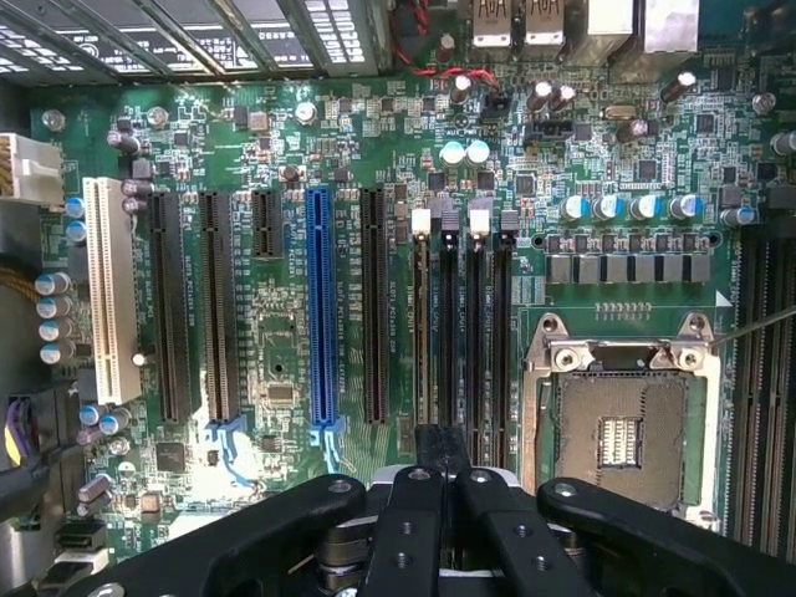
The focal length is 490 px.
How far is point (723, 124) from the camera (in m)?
0.179
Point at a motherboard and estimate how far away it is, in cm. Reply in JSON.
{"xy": [316, 268], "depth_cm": 18.3}
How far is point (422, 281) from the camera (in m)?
0.183
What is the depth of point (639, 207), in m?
0.177
